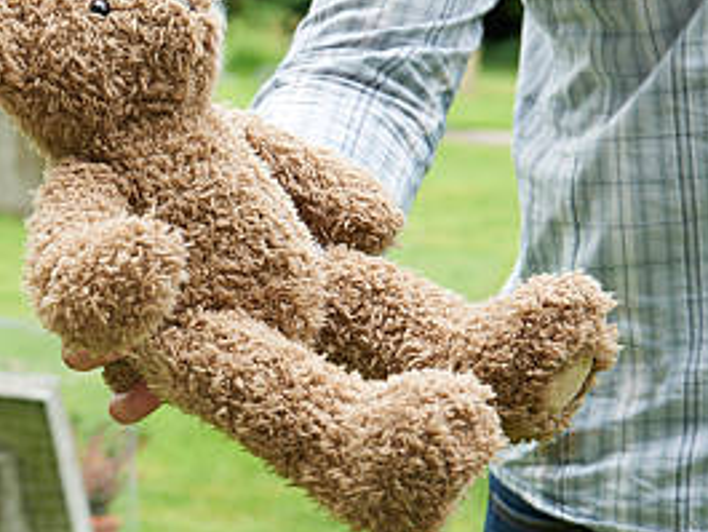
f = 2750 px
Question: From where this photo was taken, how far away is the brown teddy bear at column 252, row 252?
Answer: 1.24m

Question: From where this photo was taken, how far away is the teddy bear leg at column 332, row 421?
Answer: 1.20m

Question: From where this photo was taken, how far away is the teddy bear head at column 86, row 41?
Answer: 1.22m

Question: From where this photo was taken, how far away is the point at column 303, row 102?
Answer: 1.37m

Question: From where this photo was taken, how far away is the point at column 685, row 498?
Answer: 1.57m

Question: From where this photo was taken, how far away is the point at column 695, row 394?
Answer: 1.57m

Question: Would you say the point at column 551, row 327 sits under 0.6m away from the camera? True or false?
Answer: false

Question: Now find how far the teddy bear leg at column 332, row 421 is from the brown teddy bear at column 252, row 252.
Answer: 0.09m

